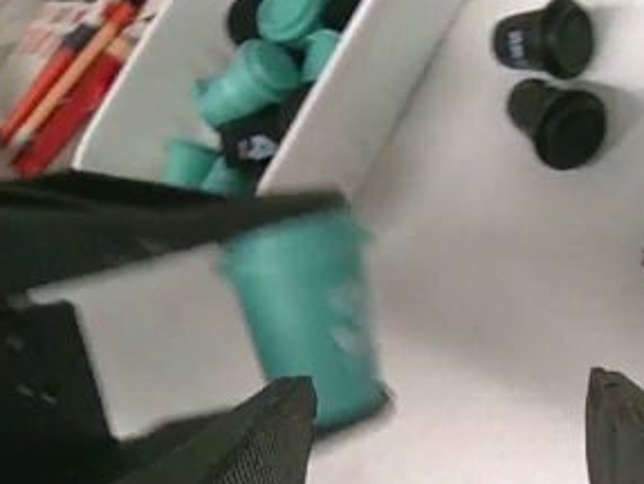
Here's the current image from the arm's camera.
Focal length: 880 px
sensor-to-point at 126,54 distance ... 62.2 cm
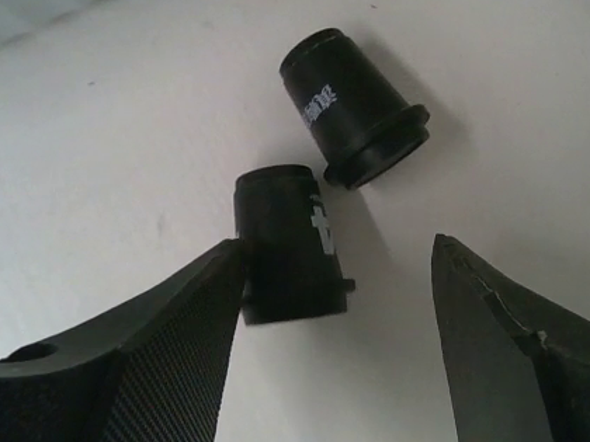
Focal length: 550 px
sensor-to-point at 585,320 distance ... 8.6 cm
